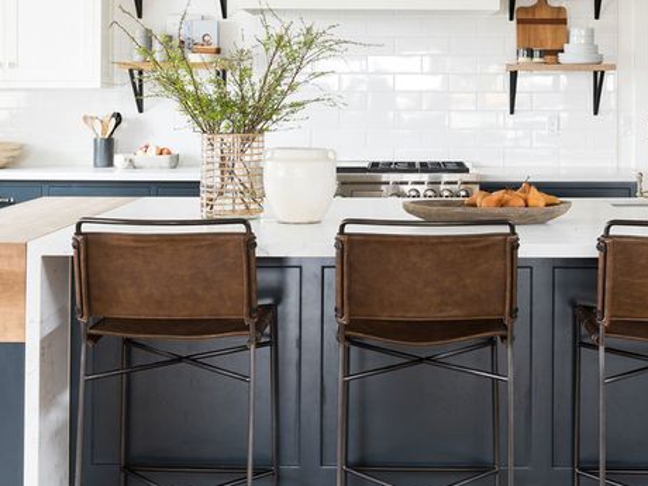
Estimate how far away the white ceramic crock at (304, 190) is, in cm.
364.6
